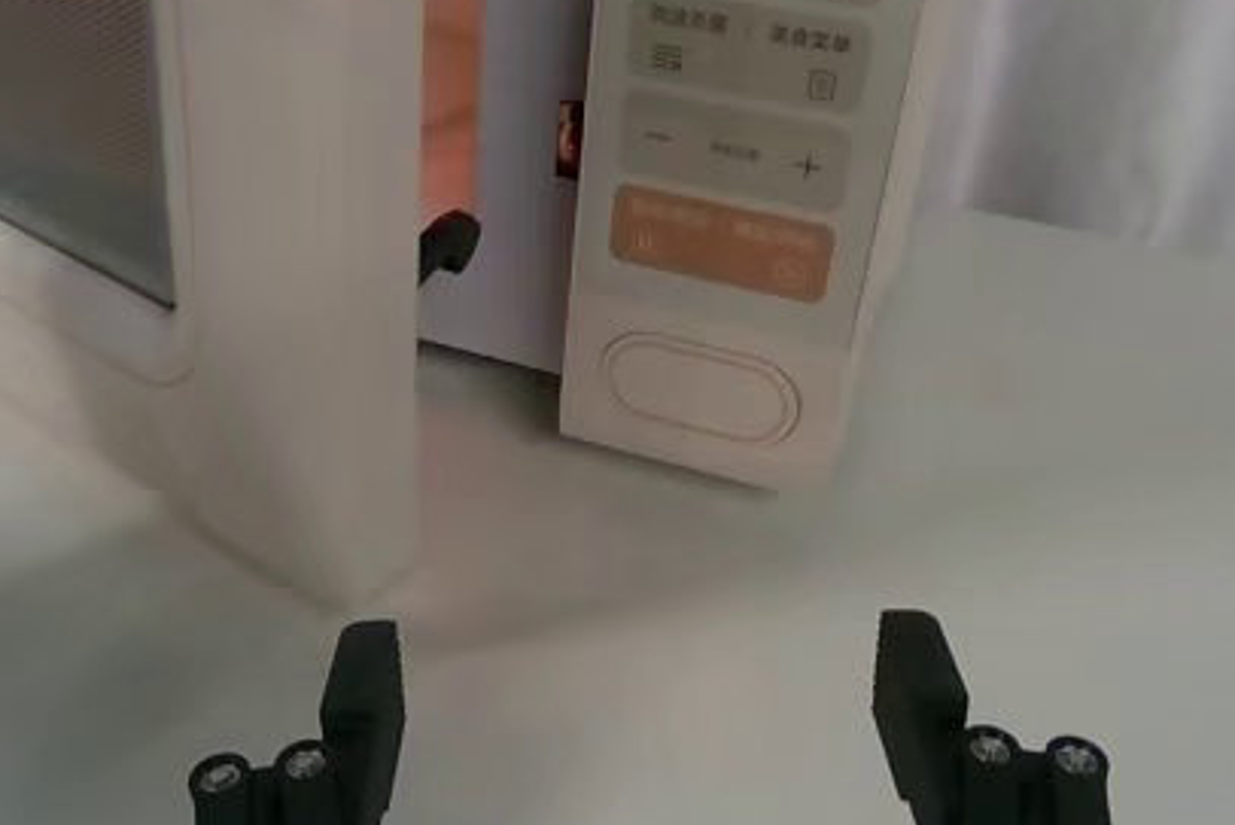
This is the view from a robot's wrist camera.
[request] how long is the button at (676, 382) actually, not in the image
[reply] ~5.5 cm
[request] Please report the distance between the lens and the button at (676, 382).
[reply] ~34.0 cm
